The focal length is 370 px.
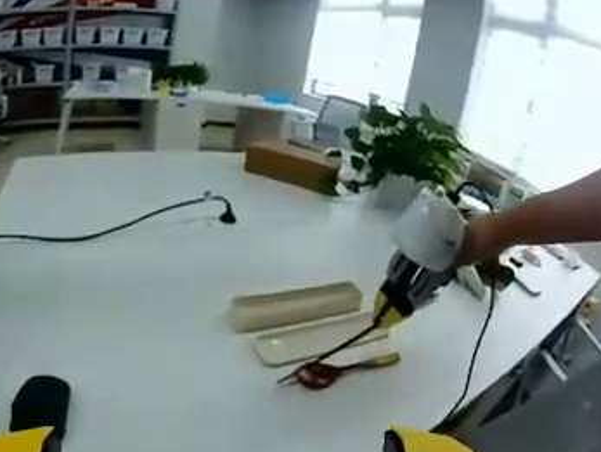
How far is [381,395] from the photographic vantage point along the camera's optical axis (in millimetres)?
451

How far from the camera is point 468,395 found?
0.486 meters

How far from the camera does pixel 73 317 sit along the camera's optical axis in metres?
0.429

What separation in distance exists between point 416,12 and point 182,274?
3.724 metres

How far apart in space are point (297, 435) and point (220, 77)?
607.1 centimetres

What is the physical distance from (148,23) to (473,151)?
492.8cm

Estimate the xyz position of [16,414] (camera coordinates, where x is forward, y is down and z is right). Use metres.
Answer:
(0.244, 0.182, -0.274)

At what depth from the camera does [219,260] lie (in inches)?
26.10

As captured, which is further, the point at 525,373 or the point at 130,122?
the point at 130,122

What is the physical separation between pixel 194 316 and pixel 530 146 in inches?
109.29

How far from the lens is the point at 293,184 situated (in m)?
1.194

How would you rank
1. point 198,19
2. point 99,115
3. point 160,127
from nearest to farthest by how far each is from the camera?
point 160,127 < point 99,115 < point 198,19

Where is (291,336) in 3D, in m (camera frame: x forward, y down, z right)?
(0.519, 0.161, -0.011)

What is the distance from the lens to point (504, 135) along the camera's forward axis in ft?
8.338

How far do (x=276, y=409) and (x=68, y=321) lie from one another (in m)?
0.309

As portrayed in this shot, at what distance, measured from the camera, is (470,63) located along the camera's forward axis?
2665 mm

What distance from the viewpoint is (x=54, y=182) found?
827 millimetres

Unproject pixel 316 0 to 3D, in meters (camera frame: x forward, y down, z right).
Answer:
(4.404, -3.113, 0.339)

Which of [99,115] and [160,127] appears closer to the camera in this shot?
[160,127]

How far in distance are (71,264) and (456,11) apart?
11.346 feet

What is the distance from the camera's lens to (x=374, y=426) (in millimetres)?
400

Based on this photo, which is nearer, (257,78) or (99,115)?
(99,115)

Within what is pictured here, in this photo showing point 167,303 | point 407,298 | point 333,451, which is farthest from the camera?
point 167,303
